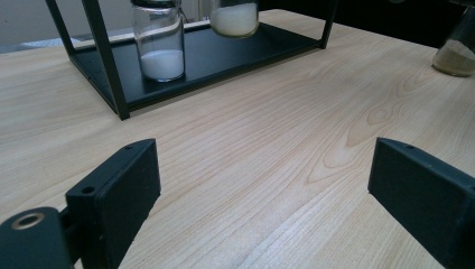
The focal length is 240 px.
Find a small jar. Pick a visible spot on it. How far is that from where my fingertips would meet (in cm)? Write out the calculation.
Where the fingertips would meet: at (259, 148), depth ≈ 11.2 cm
Small jar: at (157, 17), depth ≈ 27.2 cm
Forward = object depth - fingertip depth = 27.2 - 11.2 = 16.0 cm
Right of the fingertips ≈ -10.0 cm
Down from the fingertips ≈ -13.9 cm
Straight-line distance = √(forward² + right² + down²) = √(16.0² + (-10.0)² + (-13.9)²) = 23.4 cm
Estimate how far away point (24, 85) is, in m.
0.308
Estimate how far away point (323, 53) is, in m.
0.459
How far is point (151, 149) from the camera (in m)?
0.090
